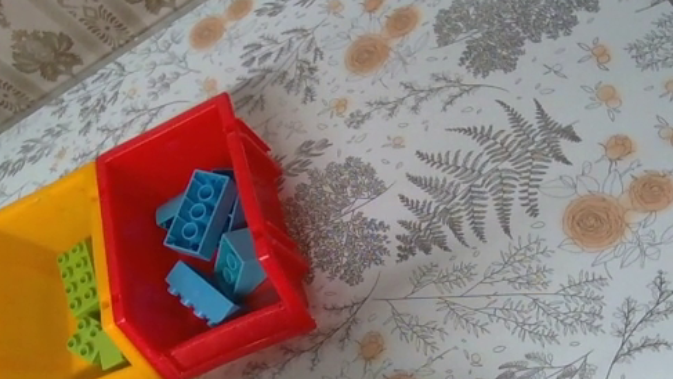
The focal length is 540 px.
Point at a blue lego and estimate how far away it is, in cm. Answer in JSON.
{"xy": [198, 295], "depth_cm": 40.2}
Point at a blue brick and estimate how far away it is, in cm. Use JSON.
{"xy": [238, 270], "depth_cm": 40.9}
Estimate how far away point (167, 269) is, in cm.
42.9
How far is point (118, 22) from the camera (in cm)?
57.3
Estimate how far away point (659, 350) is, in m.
0.328
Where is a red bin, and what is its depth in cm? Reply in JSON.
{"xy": [143, 173], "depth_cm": 43.1}
